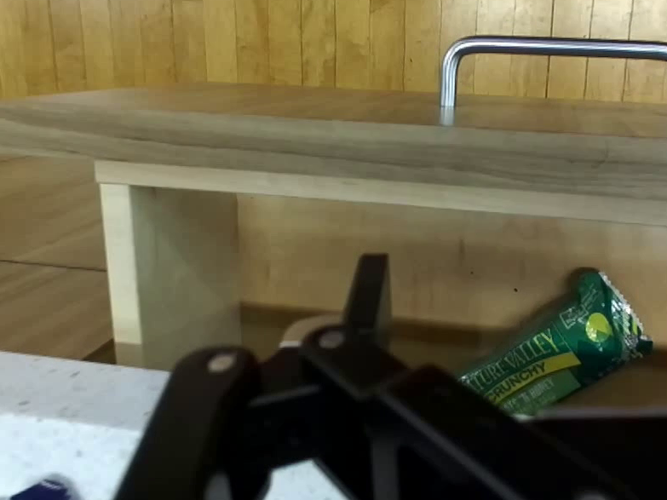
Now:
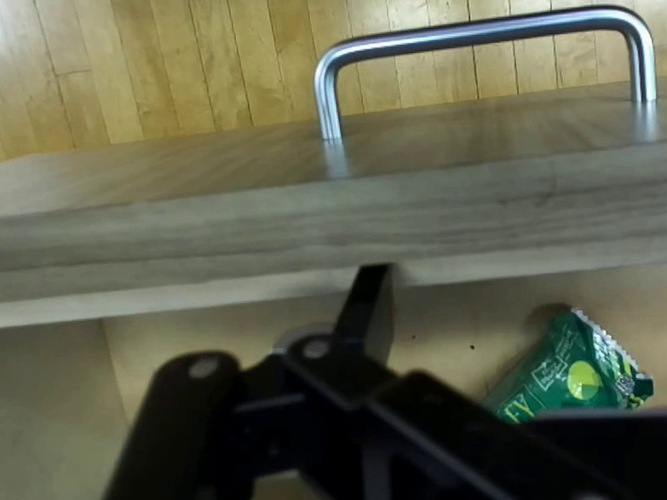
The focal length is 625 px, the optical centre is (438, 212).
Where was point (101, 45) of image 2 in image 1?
out of view
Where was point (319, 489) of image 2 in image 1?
on the gripper
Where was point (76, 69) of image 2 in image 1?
out of view
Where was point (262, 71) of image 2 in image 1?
[353, 28]
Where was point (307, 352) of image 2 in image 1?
on the gripper
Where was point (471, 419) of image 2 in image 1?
on the gripper
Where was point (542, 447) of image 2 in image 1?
on the gripper
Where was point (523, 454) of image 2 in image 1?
on the gripper
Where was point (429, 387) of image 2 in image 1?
on the gripper
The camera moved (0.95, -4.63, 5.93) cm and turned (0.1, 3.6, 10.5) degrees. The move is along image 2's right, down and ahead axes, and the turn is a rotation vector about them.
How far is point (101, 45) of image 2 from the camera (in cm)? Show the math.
Same point in image 1: out of view, so can't triangulate
Depth ≈ 83.3 cm
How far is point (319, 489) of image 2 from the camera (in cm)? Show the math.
Same point in image 1: it moves with the camera, so can't triangulate
Depth ≈ 11.6 cm
